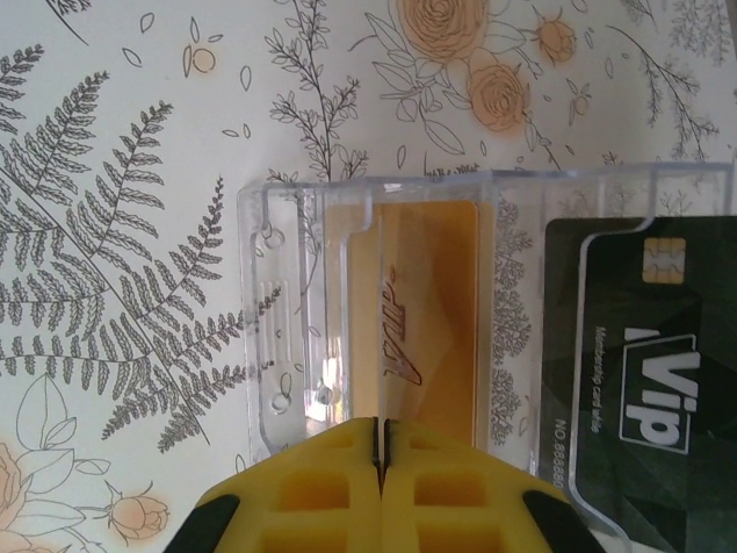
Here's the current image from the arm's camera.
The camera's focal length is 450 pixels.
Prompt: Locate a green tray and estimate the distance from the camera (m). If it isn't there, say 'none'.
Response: none

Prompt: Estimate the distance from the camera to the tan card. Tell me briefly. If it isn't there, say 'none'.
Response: Somewhere near 0.113 m.

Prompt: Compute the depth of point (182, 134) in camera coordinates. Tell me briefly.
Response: Roughly 0.152 m from the viewpoint.

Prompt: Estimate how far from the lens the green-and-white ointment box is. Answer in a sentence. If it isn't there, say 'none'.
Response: none

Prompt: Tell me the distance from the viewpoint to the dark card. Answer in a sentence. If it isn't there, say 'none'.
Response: It's roughly 0.108 m from the lens.

